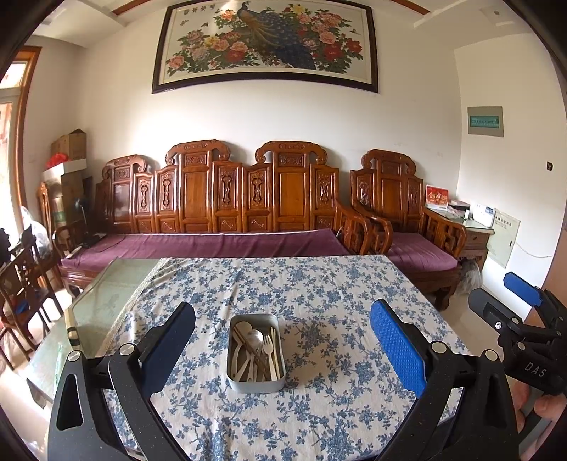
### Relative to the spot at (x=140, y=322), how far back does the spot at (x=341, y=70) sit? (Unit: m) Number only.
0.73

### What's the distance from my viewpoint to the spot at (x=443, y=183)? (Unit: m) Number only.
1.62

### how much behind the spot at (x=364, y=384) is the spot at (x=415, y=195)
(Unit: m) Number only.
1.19

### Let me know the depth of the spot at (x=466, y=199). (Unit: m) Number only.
1.55

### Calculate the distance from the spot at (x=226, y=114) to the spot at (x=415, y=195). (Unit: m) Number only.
1.65

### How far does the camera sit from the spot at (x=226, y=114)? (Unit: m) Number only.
1.38

